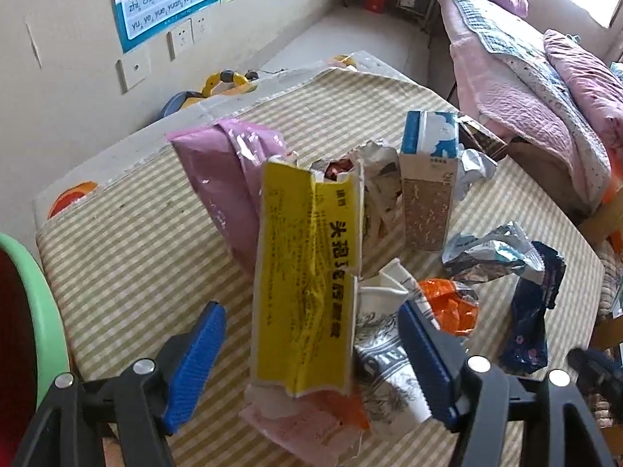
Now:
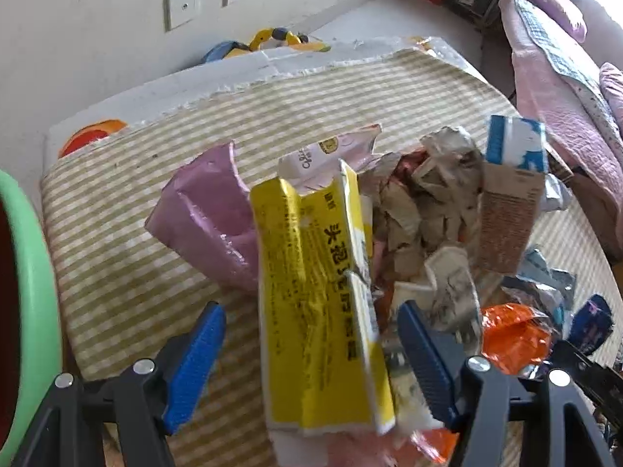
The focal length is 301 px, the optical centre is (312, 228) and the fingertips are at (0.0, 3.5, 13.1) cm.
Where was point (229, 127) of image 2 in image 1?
[176, 173]
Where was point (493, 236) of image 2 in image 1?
[416, 219]
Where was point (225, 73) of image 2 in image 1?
[171, 128]
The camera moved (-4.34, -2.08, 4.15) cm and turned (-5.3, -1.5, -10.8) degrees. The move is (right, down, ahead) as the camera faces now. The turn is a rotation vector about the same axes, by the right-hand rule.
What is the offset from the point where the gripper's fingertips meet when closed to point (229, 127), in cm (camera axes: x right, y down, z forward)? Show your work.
In image 1: (176, 173)
Lens distortion: too large to triangulate
Depth ≈ 21.5 cm
Right of the camera ≈ -6.3 cm
Down from the camera ≈ -7.7 cm
Offset = (right, down, depth) − fingertips = (-6.3, -7.7, 21.5) − (0.0, 3.5, 13.1) = (-6.3, -11.2, 8.4) cm
Is that point where the fingertips would close? no
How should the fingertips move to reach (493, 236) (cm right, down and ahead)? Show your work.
In image 1: (416, 219)
Lens distortion: too large to triangulate
Depth ≈ 17.2 cm
Right of the camera ≈ 11.9 cm
Down from the camera ≈ 0.6 cm
Offset = (right, down, depth) − fingertips = (11.9, 0.6, 17.2) − (0.0, 3.5, 13.1) = (11.9, -2.9, 4.1) cm
Is that point where the fingertips would close? no
